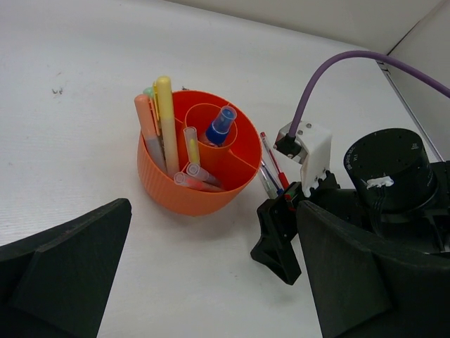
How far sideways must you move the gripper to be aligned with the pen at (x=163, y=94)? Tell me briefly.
Maybe 5.4 centimeters left.
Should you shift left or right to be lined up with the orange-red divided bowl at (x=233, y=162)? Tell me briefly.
Right, I think.
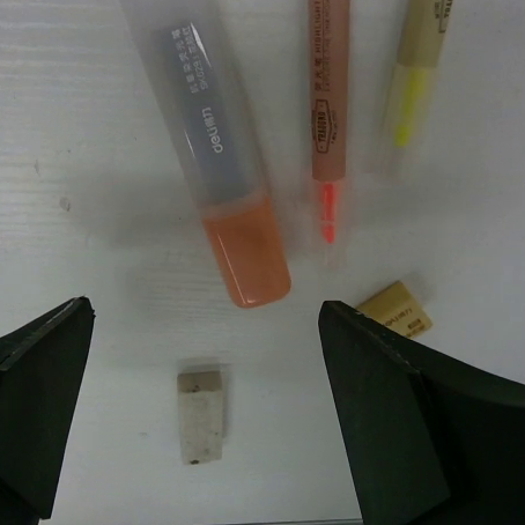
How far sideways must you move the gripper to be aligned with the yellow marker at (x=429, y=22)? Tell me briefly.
Maybe 6.3 centimeters right.
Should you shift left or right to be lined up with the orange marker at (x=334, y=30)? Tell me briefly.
Right, I think.
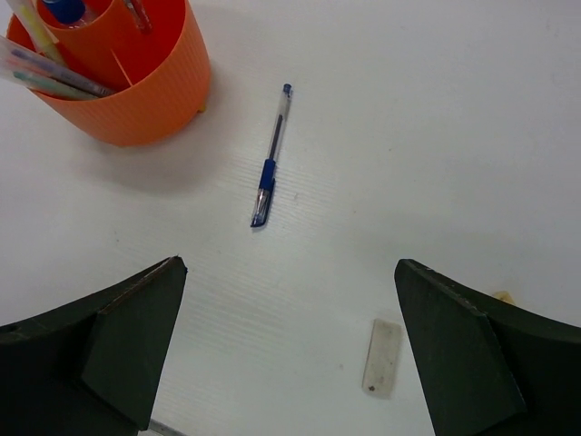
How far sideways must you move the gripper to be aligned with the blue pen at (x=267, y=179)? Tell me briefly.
Maybe 1.9 centimeters left.
